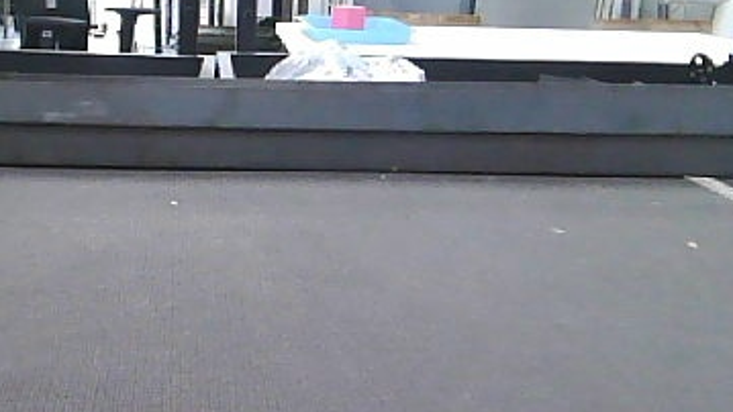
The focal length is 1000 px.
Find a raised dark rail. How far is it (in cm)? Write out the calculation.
Location: (391, 115)
Opposite edges: (409, 171), (411, 84)
Size in the image = sqrt((411 - 409)**2 + (171 - 84)**2) = 87 px
Physical size ~ 8.1 cm
Depth = focal length * physical size / size in the image = 1000 * 8.1 / 87 = 93.1 cm
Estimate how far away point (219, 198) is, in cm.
84.1
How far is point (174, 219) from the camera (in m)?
0.790
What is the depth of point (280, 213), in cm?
80.8
